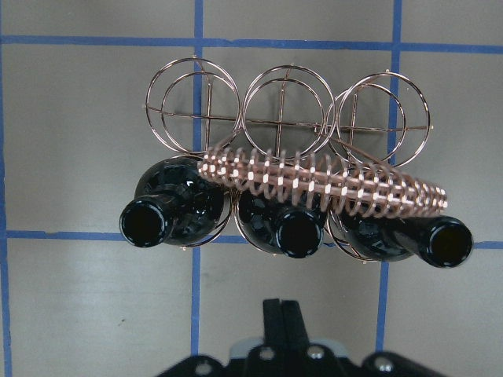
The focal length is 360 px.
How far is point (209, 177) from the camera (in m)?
0.135
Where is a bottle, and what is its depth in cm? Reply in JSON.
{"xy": [175, 208], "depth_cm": 21.4}
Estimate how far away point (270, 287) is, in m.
0.461
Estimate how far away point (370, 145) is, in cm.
44.5
